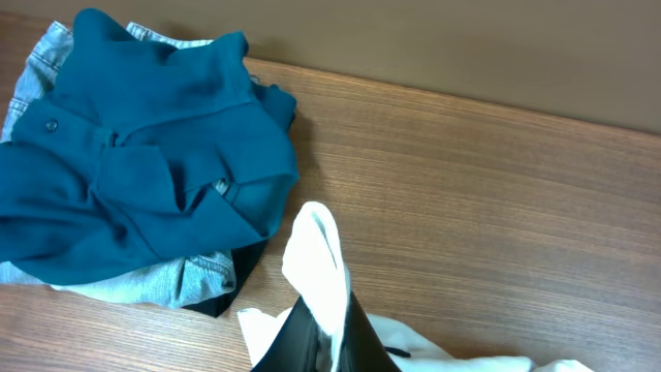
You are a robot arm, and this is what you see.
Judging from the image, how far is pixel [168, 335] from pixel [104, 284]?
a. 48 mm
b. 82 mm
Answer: b
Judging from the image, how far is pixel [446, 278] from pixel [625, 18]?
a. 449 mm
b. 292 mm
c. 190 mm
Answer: b
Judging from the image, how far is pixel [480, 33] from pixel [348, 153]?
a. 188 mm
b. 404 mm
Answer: a
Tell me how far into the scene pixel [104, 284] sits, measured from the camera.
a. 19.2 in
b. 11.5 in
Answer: b
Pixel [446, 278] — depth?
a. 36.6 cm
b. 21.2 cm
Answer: a
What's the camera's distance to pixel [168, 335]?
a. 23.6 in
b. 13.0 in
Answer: b
